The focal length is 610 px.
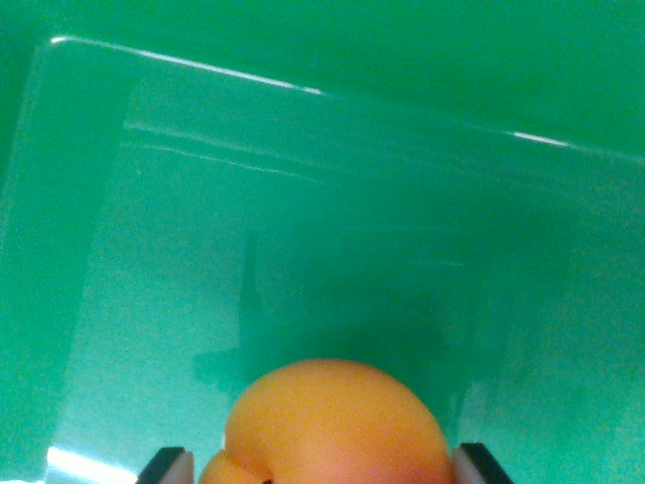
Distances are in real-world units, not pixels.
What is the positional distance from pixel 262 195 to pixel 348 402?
0.076 metres

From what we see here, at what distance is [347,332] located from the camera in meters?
0.185

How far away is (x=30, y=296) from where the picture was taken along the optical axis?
187 mm

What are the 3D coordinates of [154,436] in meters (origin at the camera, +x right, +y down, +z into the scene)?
(-0.052, 0.056, 0.186)

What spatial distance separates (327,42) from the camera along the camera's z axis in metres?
0.170

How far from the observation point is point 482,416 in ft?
0.603

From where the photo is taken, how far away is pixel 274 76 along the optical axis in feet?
0.606

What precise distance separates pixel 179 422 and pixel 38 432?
1.68 inches

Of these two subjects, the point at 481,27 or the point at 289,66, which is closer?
the point at 481,27

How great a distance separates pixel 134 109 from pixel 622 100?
0.137 m

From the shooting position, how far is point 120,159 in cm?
18.7

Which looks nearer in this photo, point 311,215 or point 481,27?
point 481,27

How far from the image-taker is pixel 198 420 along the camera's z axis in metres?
0.186

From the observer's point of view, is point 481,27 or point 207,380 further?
point 207,380

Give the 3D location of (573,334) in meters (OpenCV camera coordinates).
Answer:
(0.073, 0.025, 0.183)

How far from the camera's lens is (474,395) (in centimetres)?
18.4

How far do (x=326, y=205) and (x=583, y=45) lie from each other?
0.080 meters

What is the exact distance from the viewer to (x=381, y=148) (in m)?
0.184

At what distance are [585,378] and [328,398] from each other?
9.0 centimetres

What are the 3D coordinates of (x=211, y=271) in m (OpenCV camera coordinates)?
(-0.035, 0.007, 0.186)

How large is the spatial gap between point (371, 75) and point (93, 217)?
9.3cm
